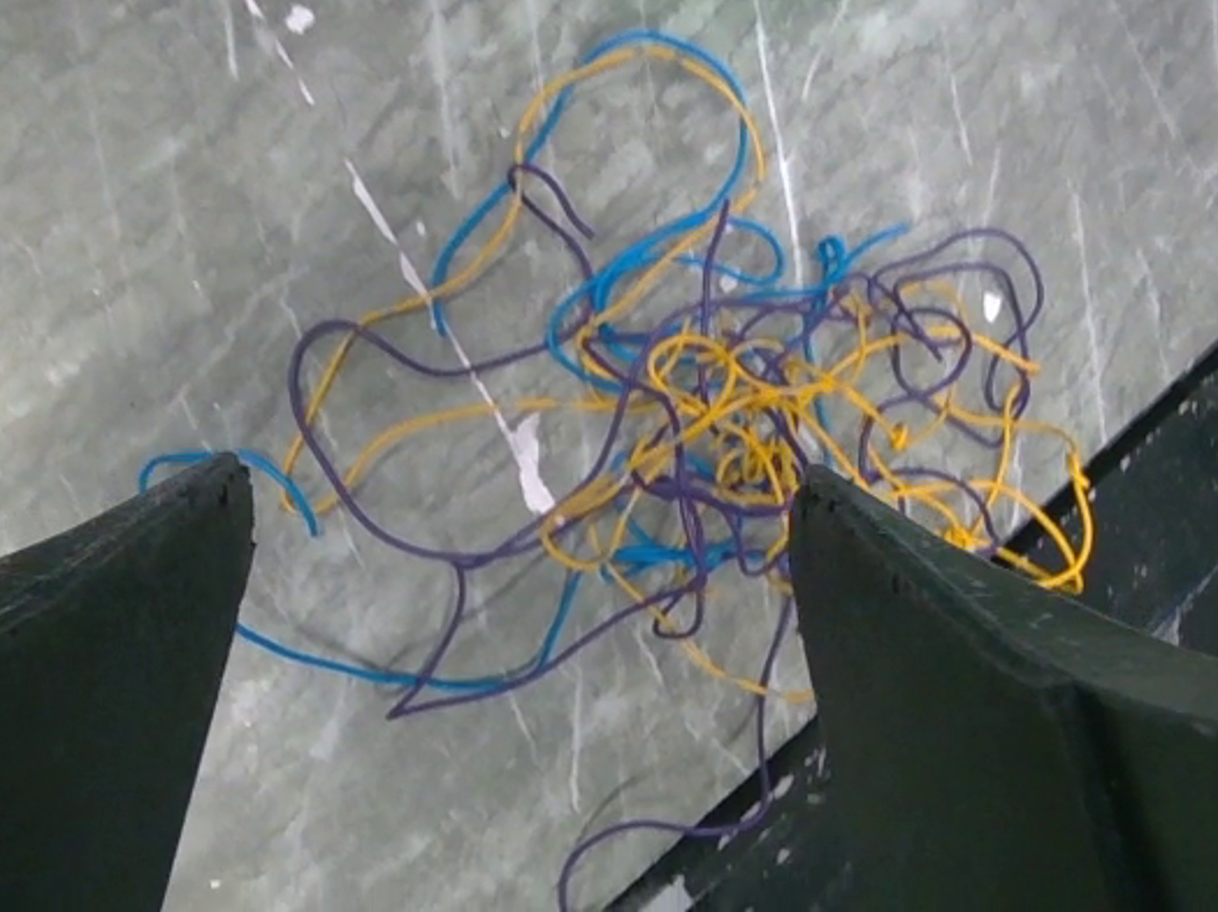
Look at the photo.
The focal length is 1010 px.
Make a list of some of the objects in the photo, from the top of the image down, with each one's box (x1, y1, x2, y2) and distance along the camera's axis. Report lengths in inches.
- yellow string: [313, 44, 1095, 703], 11.9 in
- blue string: [545, 218, 907, 392], 12.2 in
- blue string: [612, 522, 735, 576], 11.5 in

